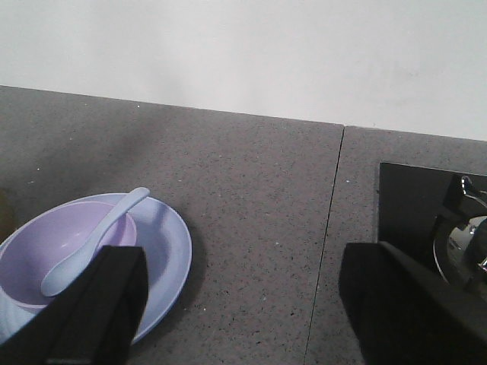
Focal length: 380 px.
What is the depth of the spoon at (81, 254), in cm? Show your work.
Actual span ≈ 15.5 cm
Endpoints: (42, 294), (147, 189)
Span in the image = √((147 - 42)² + (294 - 189)²) = 148 px
Depth = focal length · actual span / span in the image = 380 · 15.5 / 148 = 39.8 cm
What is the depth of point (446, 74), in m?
0.567
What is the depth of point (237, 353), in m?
0.352
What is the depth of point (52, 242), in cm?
43.5
